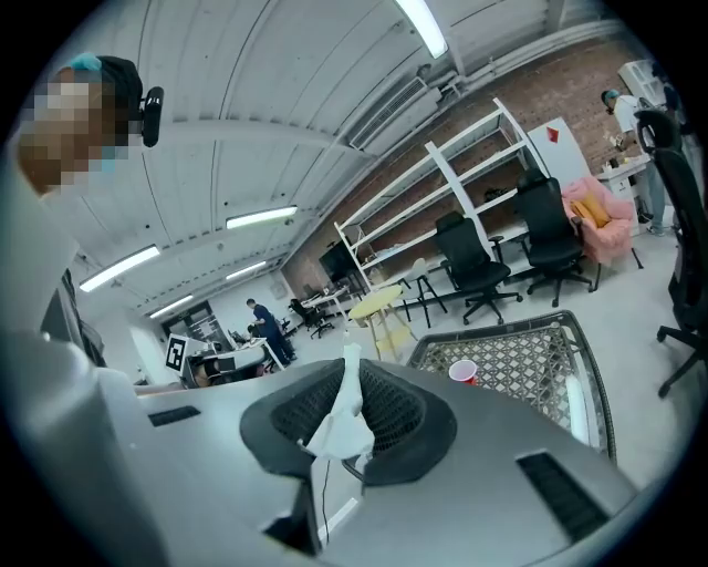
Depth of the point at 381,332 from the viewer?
~257.0 cm
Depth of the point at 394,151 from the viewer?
~238.6 cm
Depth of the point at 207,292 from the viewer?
~439.7 cm
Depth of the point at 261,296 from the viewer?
~569.9 cm
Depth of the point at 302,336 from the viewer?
~483.2 cm
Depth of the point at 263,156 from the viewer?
~167.8 cm
